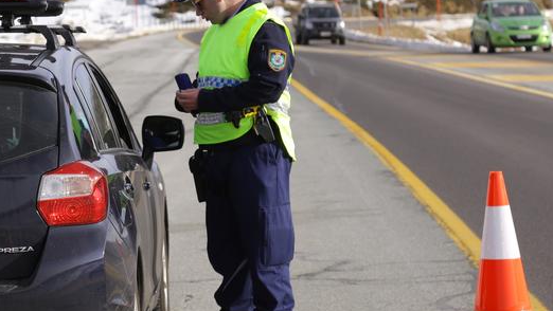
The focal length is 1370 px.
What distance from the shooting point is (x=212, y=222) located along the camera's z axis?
5986 mm

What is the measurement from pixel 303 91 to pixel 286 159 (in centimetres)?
1863

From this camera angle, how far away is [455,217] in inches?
390

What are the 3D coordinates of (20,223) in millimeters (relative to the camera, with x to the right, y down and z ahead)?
(-801, 214, 4306)

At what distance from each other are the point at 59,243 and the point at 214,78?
1.71 m

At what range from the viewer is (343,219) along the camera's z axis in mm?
9937

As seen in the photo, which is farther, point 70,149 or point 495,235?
point 495,235

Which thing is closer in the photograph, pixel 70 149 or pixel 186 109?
pixel 70 149

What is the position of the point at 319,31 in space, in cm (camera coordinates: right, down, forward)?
(169, -489, 5389)

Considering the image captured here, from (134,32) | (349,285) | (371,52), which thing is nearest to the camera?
(349,285)

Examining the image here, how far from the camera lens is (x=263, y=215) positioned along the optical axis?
575 cm

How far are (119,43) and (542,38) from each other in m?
17.6

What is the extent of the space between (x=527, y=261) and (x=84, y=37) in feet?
157

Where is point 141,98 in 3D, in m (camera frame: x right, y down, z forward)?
(-2.18, -0.91, 22.11)

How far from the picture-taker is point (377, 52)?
4429cm

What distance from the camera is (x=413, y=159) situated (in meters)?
13.7

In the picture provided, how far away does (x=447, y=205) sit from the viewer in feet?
34.4

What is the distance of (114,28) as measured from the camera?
69.2 meters

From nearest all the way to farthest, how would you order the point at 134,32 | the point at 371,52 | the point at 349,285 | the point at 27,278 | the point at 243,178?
the point at 27,278 < the point at 243,178 < the point at 349,285 < the point at 371,52 < the point at 134,32

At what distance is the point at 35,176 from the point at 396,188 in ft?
24.4

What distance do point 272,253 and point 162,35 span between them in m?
61.3

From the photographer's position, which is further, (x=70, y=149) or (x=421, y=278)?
(x=421, y=278)

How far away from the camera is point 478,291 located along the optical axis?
6582 mm
